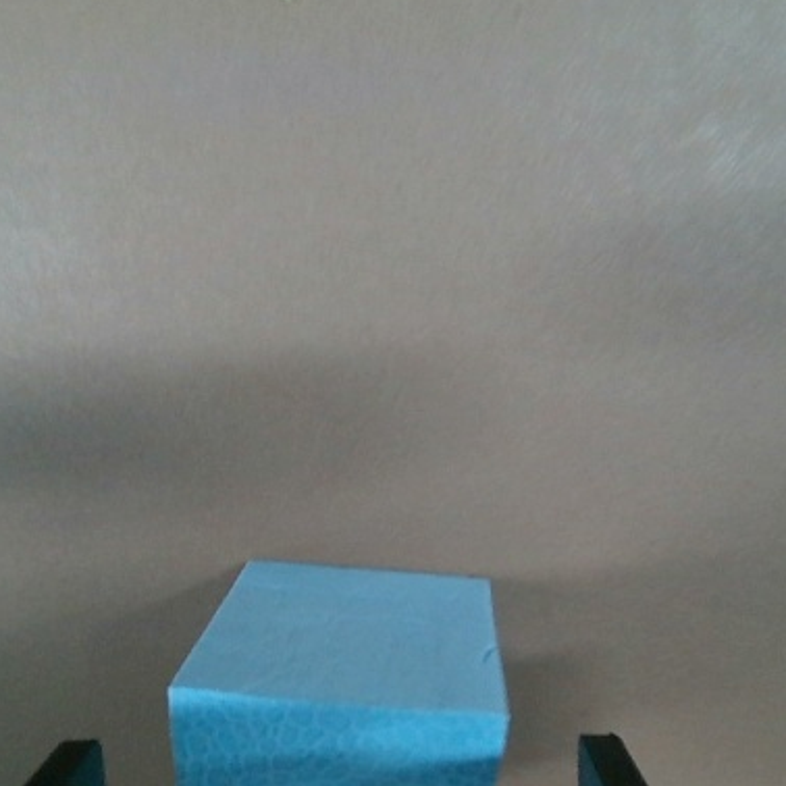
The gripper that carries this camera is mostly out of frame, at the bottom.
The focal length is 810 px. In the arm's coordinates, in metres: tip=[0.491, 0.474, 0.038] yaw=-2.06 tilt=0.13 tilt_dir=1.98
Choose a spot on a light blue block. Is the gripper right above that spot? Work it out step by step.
Light blue block: at (337, 699)
Spot straight below the gripper: (343, 751)
Error right in the image ≈ 0.003 m
Error up in the image ≈ 0.023 m
Image right, in the arm's axes = (cos(yaw), sin(yaw)) = (cos(-2.06), sin(-2.06)) = (-0.470, -0.883)
Image up, in the arm's axes = (-sin(yaw), cos(yaw)) = (0.883, -0.470)
Move = error right · image right + error up · image up = 0.003 · (-0.470, -0.883) + 0.023 · (0.883, -0.470) = (0.019, -0.013) m
Target = tip + move = (0.491, 0.474) + (0.019, -0.013) = (0.510, 0.461) m
Distance to move = √(0.019² + (-0.013)²) = 0.023 m
Lined up (within 0.02 m)? 0.023 ≥ 0.02, so no
